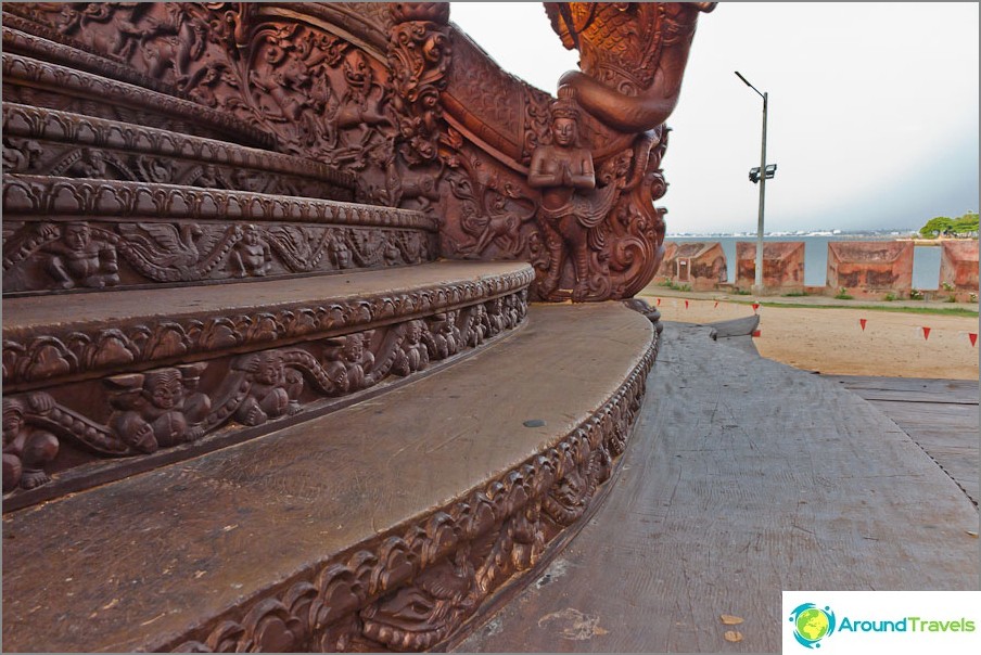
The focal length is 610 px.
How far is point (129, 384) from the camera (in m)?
1.236
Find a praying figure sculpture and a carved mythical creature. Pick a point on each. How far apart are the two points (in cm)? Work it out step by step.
Praying figure sculpture: pixel (570, 203), depth ≈ 248.3 cm
Carved mythical creature: pixel (158, 407), depth ≈ 126.8 cm
Offset in the image plane ≈ 121.8 cm
Depth offset = 248.3 − 126.8 = 121.5 cm
Distance = √(offset in the image plane² + depth offset²) = √(121.8² + 121.5²) = 172.0 cm
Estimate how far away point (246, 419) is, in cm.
134.3
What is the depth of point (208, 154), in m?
1.826
